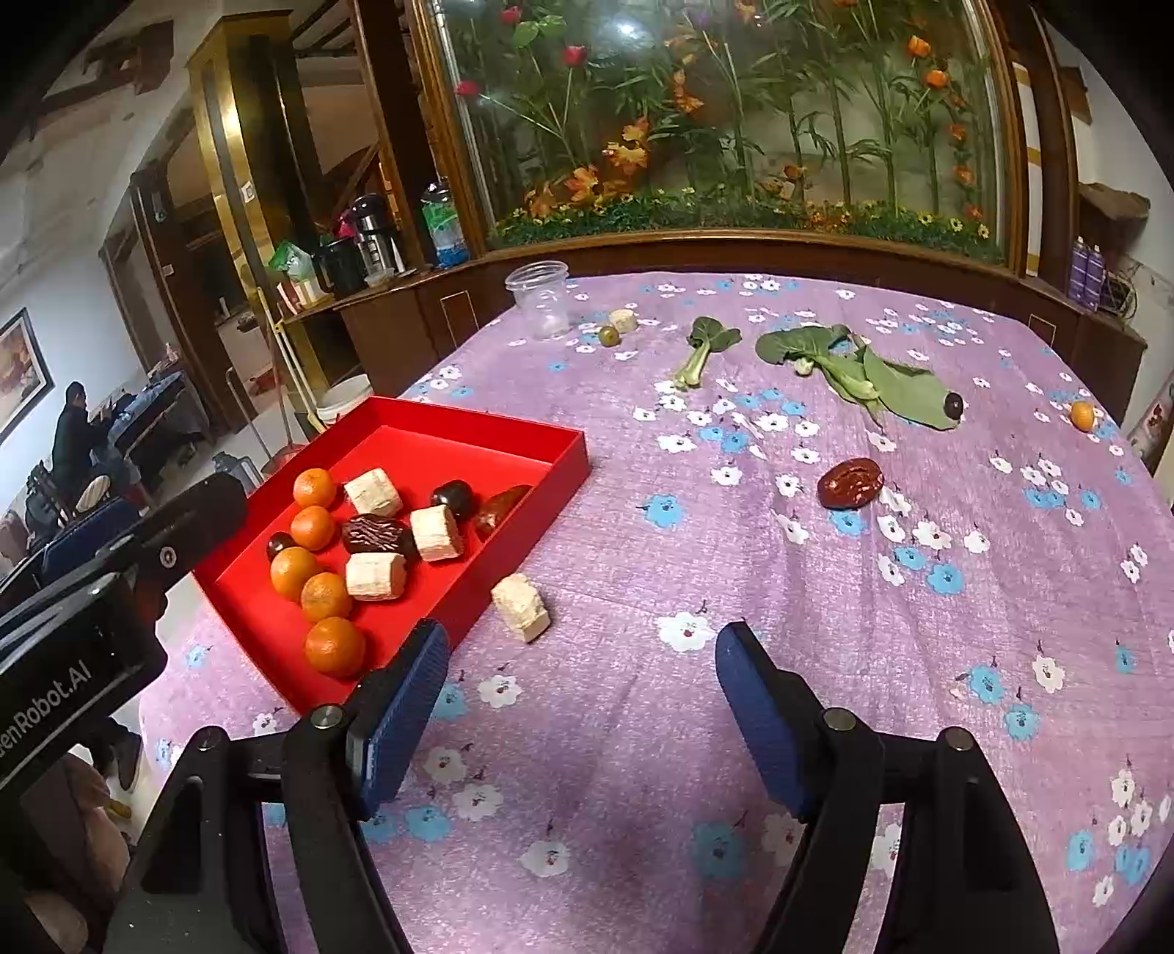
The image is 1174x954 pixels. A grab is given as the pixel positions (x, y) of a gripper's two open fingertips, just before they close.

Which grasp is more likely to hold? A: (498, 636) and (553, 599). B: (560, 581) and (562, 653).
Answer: A

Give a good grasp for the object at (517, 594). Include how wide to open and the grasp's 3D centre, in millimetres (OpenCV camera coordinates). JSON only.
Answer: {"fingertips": [[491, 638], [561, 597]], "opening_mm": 42, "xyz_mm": [-27, 56, 219]}

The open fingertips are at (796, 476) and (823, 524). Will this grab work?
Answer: No

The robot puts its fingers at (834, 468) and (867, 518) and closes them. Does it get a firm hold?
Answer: Yes

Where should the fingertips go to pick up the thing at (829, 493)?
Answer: [[824, 460], [860, 531]]

